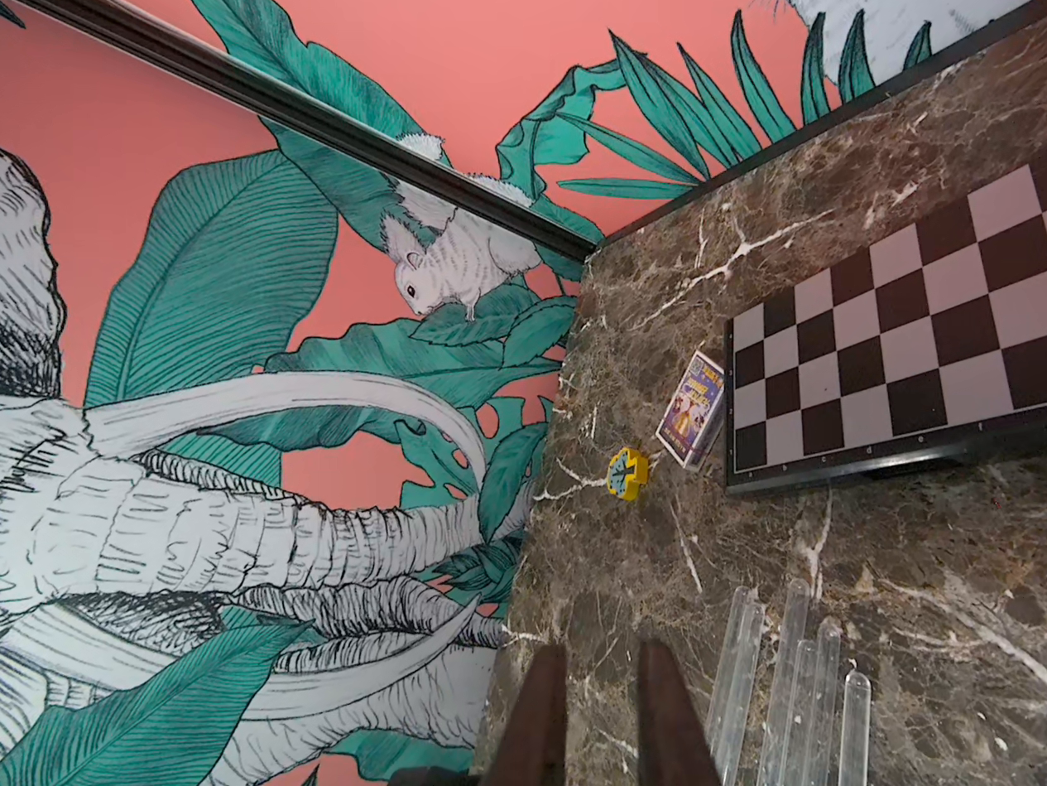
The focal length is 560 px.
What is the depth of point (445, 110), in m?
0.676
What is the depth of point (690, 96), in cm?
55.6
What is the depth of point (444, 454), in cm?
77.4
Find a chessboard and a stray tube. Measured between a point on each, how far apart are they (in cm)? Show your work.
Chessboard: pixel (1025, 323), depth ≈ 28.6 cm
Stray tube: pixel (859, 692), depth ≈ 32.7 cm
Offset across the image ≈ 21.1 cm
Depth offset = 32.7 - 28.6 = 4.1 cm
Total distance = √(offset across the image² + depth offset²) = √(21.1² + 4.1²) = 21.5 cm
